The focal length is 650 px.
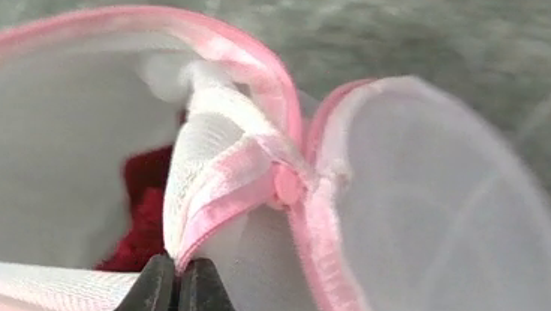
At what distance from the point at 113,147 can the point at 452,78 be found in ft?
0.511

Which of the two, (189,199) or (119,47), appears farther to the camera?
(119,47)

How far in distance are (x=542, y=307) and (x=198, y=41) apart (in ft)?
0.527

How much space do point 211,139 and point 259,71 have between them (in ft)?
0.121

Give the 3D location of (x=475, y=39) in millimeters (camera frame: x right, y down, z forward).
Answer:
(89, -52, 307)

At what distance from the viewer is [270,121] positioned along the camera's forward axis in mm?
168

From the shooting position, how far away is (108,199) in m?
0.279

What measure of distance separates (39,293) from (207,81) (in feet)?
0.247

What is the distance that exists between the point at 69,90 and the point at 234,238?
0.373ft

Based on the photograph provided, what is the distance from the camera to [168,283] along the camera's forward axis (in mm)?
119

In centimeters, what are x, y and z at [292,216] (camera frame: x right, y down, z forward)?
(0.4, 1.5, 16.5)

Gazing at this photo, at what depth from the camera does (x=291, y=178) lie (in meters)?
0.163

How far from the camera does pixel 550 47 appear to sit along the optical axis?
295 mm

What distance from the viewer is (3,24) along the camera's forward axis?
40.5 cm

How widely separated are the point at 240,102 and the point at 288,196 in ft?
0.095

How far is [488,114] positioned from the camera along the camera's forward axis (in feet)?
0.974

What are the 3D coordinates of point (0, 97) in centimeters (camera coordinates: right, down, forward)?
(-10.2, -2.1, 23.3)

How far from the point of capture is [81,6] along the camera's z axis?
387 mm

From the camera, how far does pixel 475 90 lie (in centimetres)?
30.1
